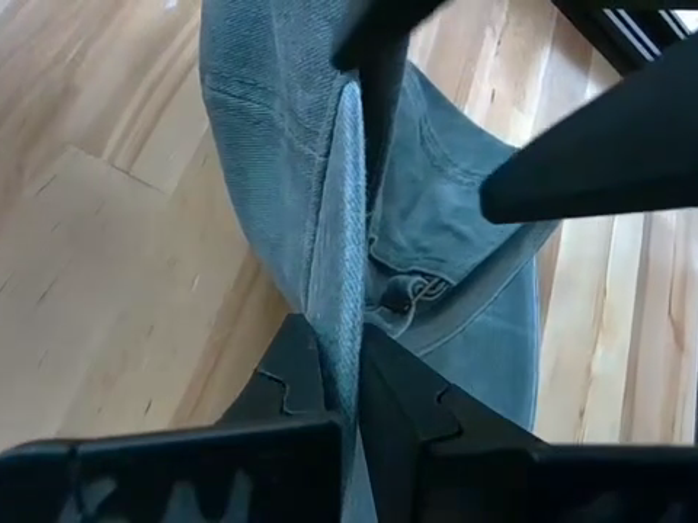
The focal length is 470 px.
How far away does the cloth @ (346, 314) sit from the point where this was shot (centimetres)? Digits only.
9.3
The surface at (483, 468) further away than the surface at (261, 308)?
no
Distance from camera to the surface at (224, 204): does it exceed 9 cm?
yes
